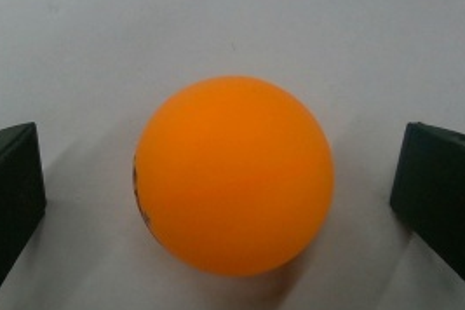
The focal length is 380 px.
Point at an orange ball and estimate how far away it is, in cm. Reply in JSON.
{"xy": [235, 169], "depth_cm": 6.3}
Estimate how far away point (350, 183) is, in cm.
9.9
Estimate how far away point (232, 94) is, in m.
0.07
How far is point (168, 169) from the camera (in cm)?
6.6
